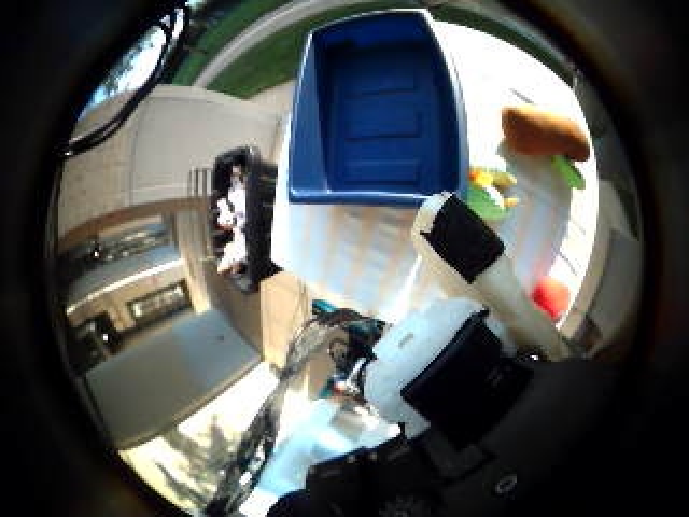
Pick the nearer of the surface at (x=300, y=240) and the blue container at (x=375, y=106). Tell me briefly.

The blue container at (x=375, y=106) is nearer.

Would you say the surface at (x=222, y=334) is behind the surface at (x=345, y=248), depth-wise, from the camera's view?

Yes.

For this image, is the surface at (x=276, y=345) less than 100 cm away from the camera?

No.

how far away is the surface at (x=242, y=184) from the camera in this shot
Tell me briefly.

Close to 50.9 cm.

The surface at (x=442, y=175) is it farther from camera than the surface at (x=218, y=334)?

No.

